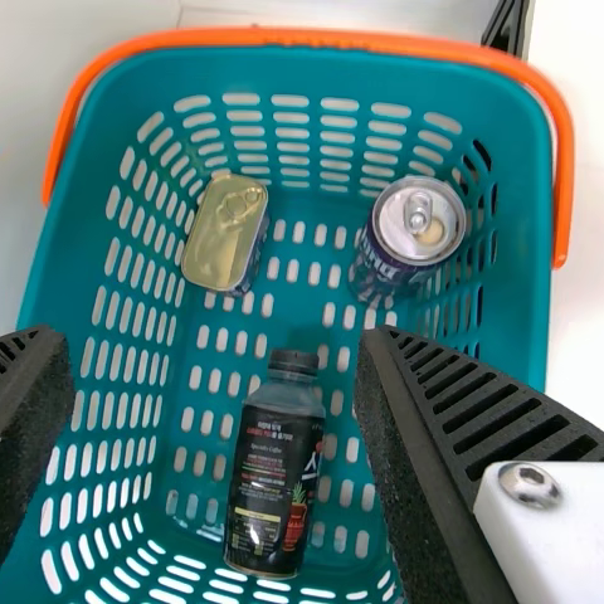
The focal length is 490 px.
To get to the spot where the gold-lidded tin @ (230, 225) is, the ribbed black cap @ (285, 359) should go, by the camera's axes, 1.7 inches to the left, 4.2 inches up and 1.4 inches forward.
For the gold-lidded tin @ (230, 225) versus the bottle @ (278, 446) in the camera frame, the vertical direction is up.
